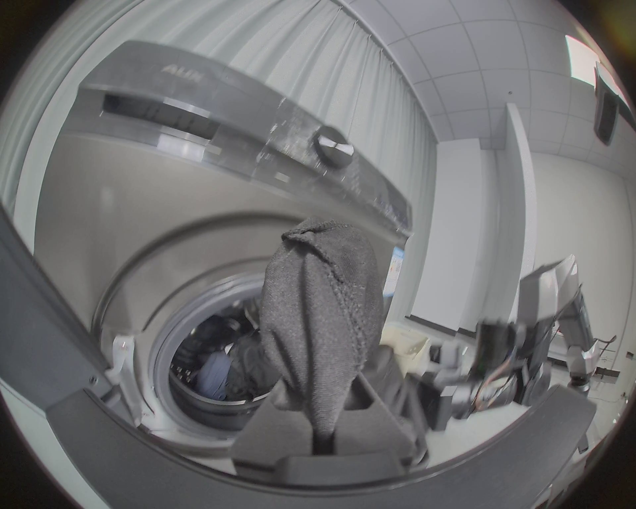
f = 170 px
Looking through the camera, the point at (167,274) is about 12.7 cm away.
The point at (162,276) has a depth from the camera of 12.4 cm.
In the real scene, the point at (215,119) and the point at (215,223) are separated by 9.4 cm, point to point.
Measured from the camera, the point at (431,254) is 217.6 cm away.
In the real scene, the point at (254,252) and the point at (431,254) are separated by 262.2 cm, point to point.
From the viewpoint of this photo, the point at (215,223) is 14.5 cm away.
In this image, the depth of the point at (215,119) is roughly 11.1 cm.
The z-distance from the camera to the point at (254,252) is 18.0 cm.
